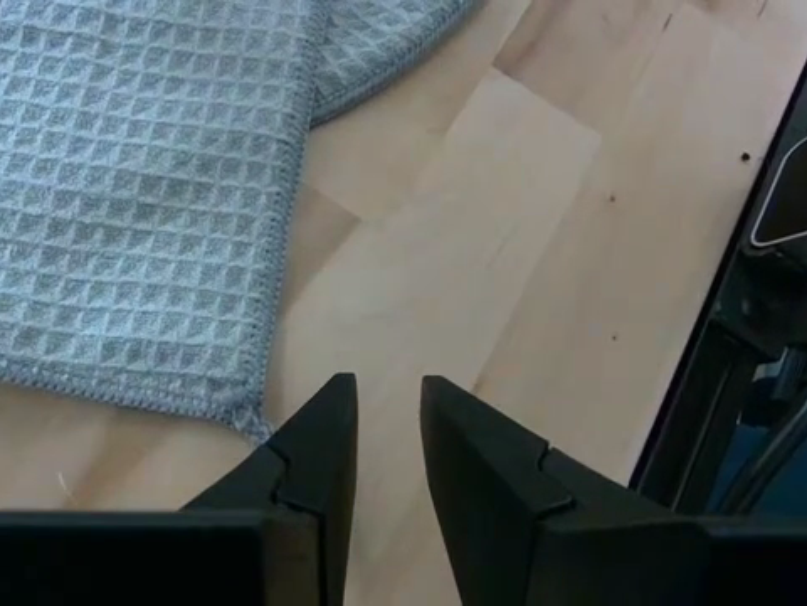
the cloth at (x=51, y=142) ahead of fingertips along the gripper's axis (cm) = 5.7
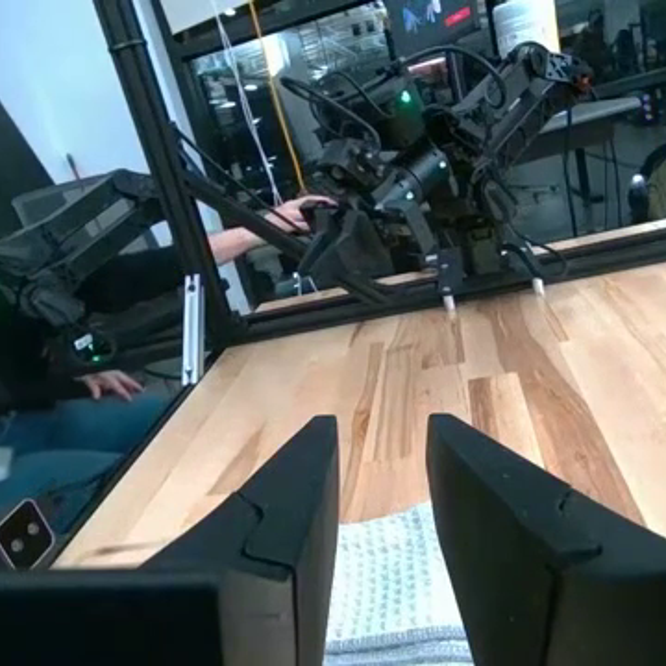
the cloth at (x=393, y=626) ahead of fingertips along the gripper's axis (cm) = 13.0
